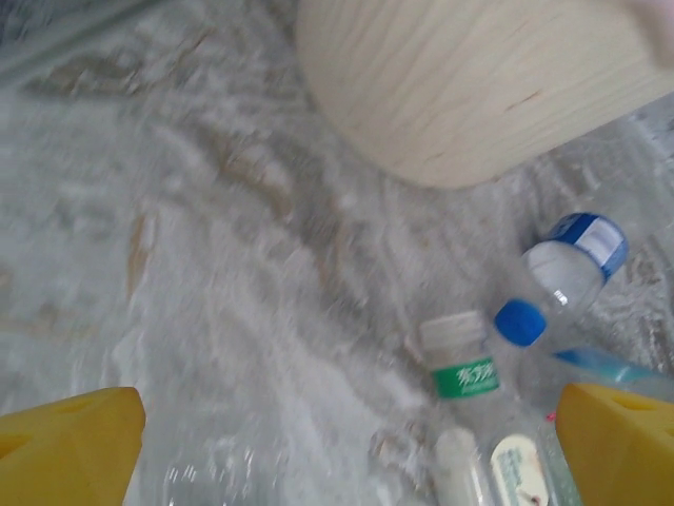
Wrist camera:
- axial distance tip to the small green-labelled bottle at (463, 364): 5 in
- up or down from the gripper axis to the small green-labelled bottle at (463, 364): Down
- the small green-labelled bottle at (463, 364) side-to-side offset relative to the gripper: Right by 3 in
